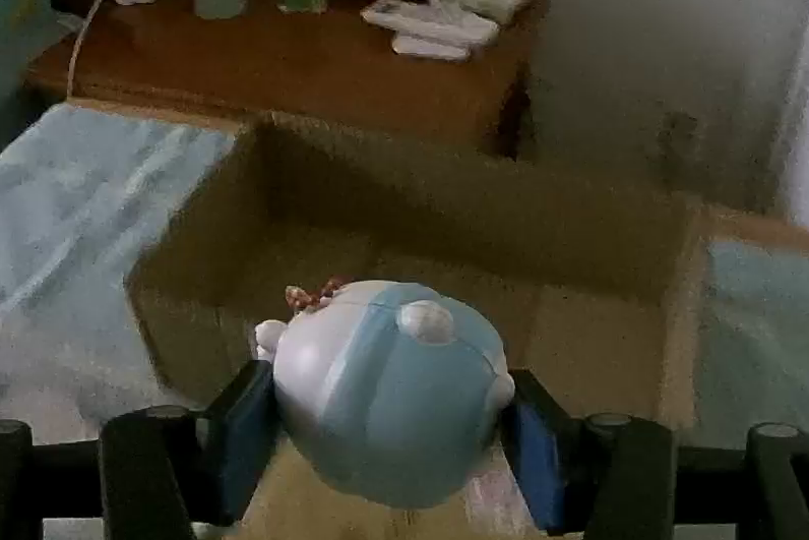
Please report the distance between the lens and the wooden nightstand at (x=148, y=58). (in centimetres)

Around 71.8 cm.

Estimate the distance from the camera to the blue plush toy at (x=391, y=374). (in centimetres)

Around 11.3 cm.

Measure the width of the blue plush toy at (x=391, y=374) from the image. (in centimetres)

Around 3.7 cm.

